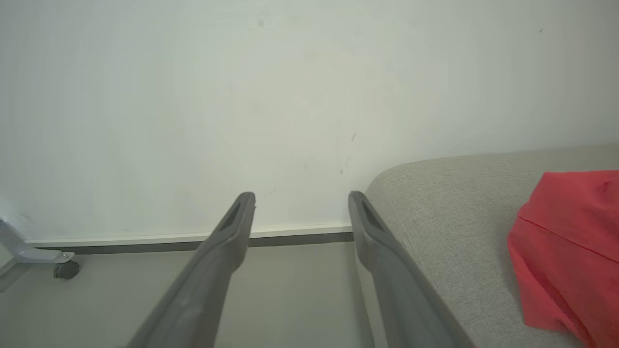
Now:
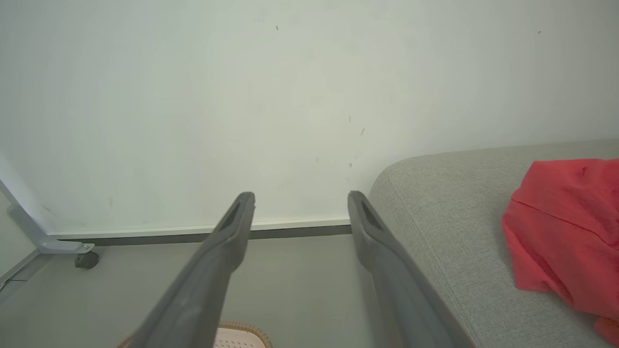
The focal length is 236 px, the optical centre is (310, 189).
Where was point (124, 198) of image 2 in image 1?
[104, 205]
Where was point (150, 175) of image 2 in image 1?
[130, 181]
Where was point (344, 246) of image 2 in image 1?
[338, 256]
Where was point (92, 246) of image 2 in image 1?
[71, 255]
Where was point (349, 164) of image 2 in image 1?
[340, 170]
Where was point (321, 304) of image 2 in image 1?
[311, 320]
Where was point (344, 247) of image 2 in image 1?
[337, 256]
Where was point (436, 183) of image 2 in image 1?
[432, 193]
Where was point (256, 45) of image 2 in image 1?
[238, 43]
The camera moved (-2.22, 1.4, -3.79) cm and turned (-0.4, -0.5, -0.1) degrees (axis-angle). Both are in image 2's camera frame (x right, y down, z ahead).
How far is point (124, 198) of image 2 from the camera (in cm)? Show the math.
In image 1: (104, 205)
Lens distortion: too large to triangulate
Depth ≈ 72.1 cm
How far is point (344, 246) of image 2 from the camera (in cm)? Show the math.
In image 1: (338, 256)
Lens distortion: small
Corrected for the turn = (338, 256) rotated by (0.4, 0.5, 0.1) degrees = (340, 254)
Parallax in y = 254 − 246 = 8 px, too small to triangulate
Depth ≈ 71.7 cm
